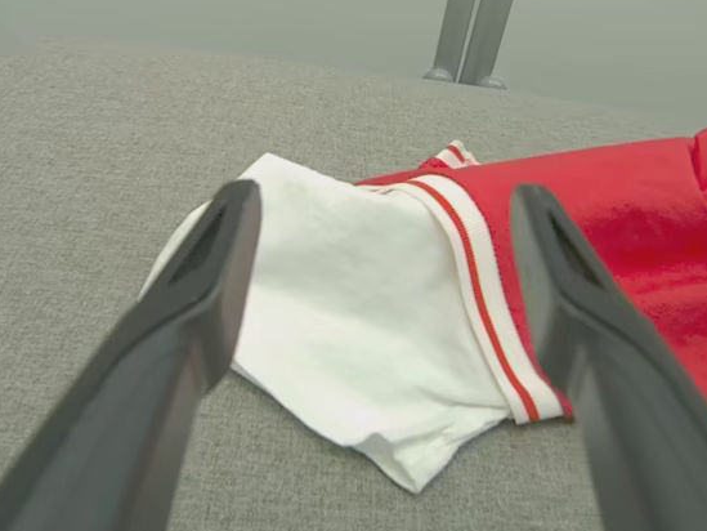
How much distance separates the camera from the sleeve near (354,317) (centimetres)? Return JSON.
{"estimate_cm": 24}

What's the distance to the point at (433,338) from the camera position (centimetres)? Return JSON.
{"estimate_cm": 23}

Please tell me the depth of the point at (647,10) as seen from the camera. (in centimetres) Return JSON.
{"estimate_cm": 70}

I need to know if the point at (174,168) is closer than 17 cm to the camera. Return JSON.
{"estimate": false}

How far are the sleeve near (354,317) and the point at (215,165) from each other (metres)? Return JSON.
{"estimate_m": 0.13}

